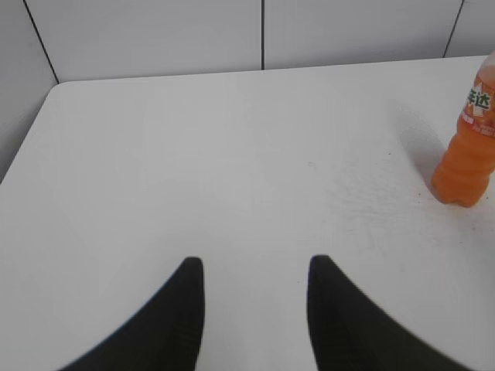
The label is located thirty-nine centimetres from the end effector's fingertips.
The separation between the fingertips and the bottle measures forty-two centimetres.
